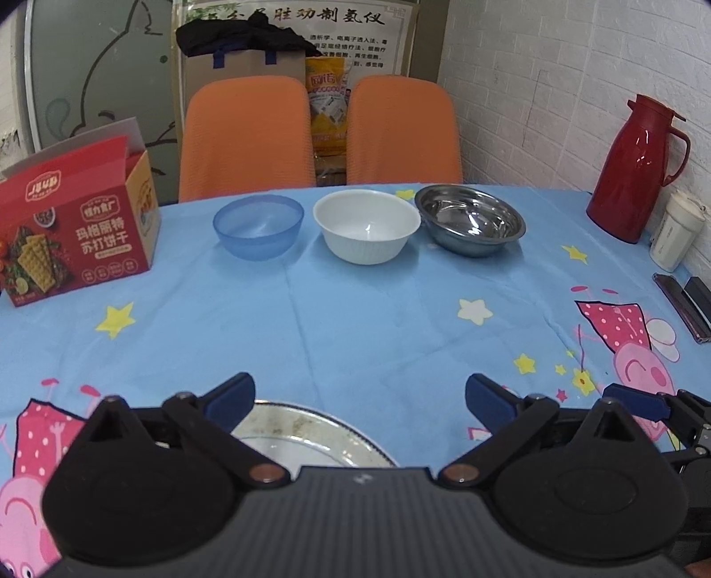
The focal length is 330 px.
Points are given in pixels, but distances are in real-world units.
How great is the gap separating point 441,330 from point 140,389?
0.269 m

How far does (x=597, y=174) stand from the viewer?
626 mm

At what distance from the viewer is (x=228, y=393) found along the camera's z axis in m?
0.113

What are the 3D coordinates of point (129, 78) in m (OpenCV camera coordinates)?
(-0.955, -0.877, 0.852)

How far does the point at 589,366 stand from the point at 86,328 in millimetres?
507

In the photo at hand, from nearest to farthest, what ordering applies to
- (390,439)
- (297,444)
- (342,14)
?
(297,444) < (390,439) < (342,14)

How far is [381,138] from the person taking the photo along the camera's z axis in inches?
34.82

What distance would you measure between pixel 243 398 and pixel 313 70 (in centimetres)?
126.5

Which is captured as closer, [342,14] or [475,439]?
[475,439]

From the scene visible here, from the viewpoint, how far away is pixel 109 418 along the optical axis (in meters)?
0.070

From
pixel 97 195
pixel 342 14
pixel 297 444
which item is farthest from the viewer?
pixel 342 14

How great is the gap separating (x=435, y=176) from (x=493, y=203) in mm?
609

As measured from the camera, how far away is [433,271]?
14.28 inches

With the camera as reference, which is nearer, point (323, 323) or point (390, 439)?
point (390, 439)

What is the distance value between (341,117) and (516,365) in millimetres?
1157

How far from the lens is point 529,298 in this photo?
344 mm

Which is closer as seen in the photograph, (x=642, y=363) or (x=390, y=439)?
(x=390, y=439)

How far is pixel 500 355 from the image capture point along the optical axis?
11.07 inches

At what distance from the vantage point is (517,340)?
29.6 cm

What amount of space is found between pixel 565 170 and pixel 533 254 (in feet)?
1.687

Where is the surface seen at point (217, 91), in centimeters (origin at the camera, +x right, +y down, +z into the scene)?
(-39.4, -54.2, 68.9)

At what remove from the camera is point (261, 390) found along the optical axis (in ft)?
0.766

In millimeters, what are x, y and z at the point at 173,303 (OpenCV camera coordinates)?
(-189, 8, 287)
